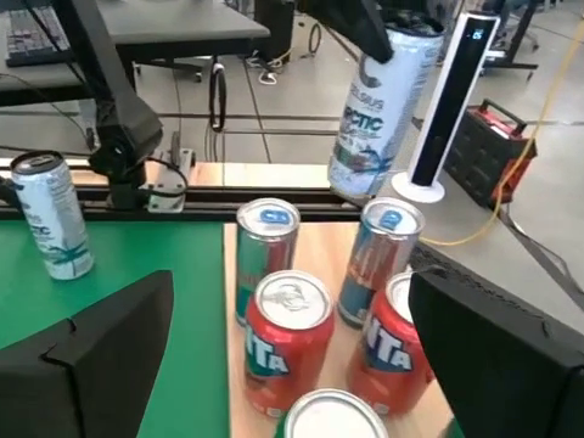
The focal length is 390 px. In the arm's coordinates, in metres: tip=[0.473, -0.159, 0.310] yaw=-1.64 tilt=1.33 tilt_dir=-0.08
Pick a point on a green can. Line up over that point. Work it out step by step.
Green can: at (329, 413)
Going straight down, the gripper lands: below the image
Gap right in the image ≈ 0.039 m
Gap up in the image ≈ 0.038 m
Image right, in the arm's axes = (cos(yaw), sin(yaw)) = (cos(-1.64), sin(-1.64)) = (-0.069, -0.998)
Image up, in the arm's axes = (-sin(yaw), cos(yaw)) = (0.998, -0.069)
Move = gap right × image right + gap up × image up = 0.039 × (-0.069, -0.998) + 0.038 × (0.998, -0.069) = (0.035, -0.042) m
Target = tip + move = (0.473, -0.159) + (0.035, -0.042) = (0.508, -0.201) m
Length of the move = √(0.035² + (-0.042)²) = 0.055 m
Lined up to begin with (within 0.02 m)? 0.055 ≥ 0.02, so no
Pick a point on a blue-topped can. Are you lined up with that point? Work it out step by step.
Blue-topped can: at (391, 218)
Going straight down, the gripper lands: below the image
Gap right in the image ≈ 0.114 m
Gap up in the image ≈ 0.203 m
Image right, in the arm's axes = (cos(yaw), sin(yaw)) = (cos(-1.64), sin(-1.64)) = (-0.069, -0.998)
Image up, in the arm's axes = (-sin(yaw), cos(yaw)) = (0.998, -0.069)
Move = gap right × image right + gap up × image up = 0.114 × (-0.069, -0.998) + 0.203 × (0.998, -0.069) = (0.195, -0.128) m
Target = tip + move = (0.473, -0.159) + (0.195, -0.128) = (0.668, -0.287) m
Length of the move = √(0.195² + (-0.128)²) = 0.233 m
Lined up (within 0.02 m)? 0.233 ≥ 0.02, so no
